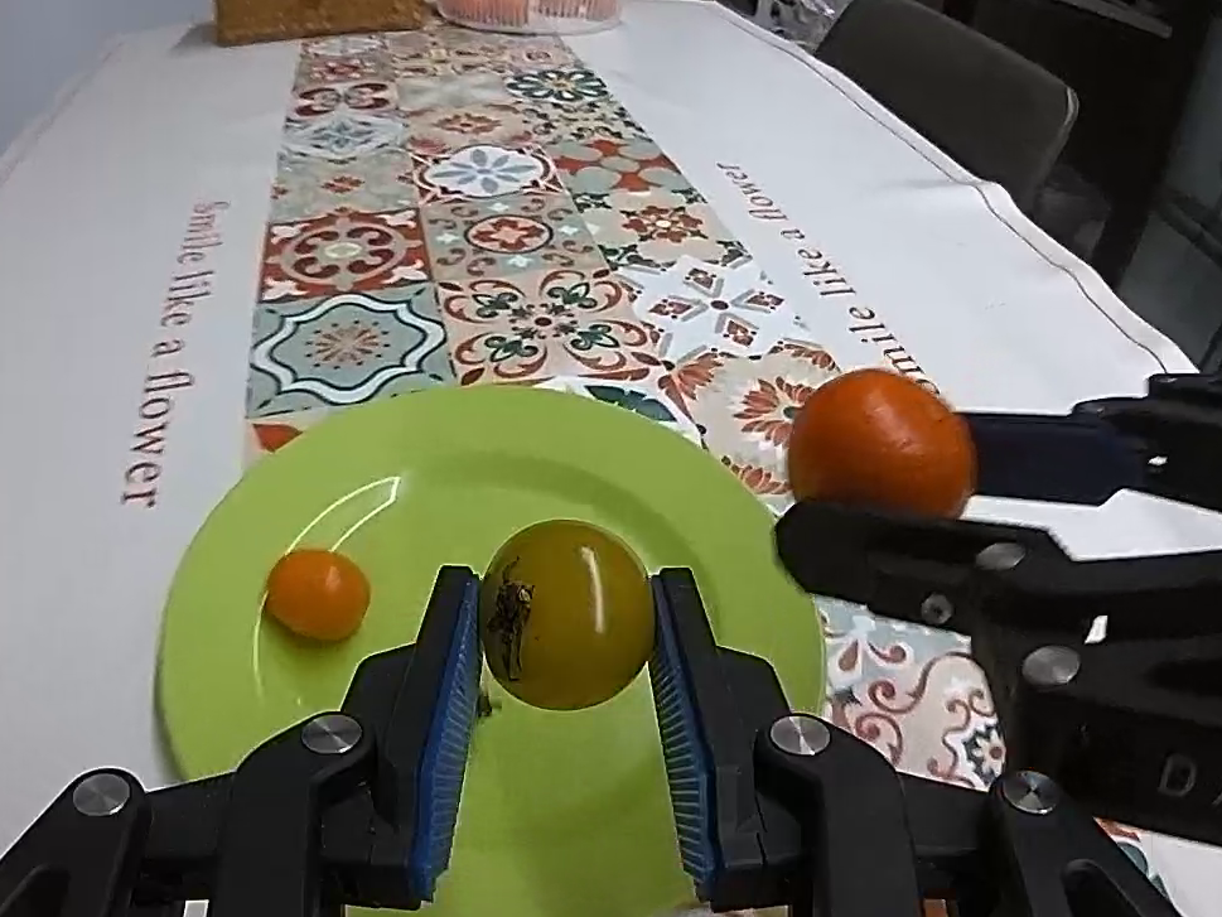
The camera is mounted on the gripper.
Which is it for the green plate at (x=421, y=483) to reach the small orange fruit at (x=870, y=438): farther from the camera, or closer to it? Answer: closer
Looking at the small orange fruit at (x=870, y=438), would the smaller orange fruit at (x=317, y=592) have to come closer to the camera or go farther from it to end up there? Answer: closer
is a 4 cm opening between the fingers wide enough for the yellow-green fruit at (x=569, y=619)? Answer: yes
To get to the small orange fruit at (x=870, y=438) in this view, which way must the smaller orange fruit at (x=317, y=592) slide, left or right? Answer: right
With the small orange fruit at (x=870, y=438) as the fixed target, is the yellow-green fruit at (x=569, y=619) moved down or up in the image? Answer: up
